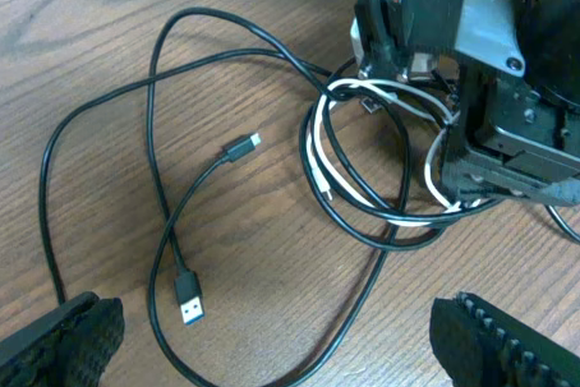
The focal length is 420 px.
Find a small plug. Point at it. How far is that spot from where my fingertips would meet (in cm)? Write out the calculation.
Where the fingertips would meet: at (274, 318), depth ~ 9.5 cm
Small plug: at (187, 284), depth ~ 25.3 cm
Forward = object depth - fingertip depth = 25.3 - 9.5 = 15.8 cm
Right of the fingertips ~ -5.5 cm
Down from the fingertips ~ 3.5 cm
Total distance = sqrt(forward**2 + right**2 + down**2) = sqrt(15.8**2 + (-5.5)**2 + 3.5**2) = 17.1 cm
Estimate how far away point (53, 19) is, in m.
0.343
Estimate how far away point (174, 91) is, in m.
0.318
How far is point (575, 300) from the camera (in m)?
0.260
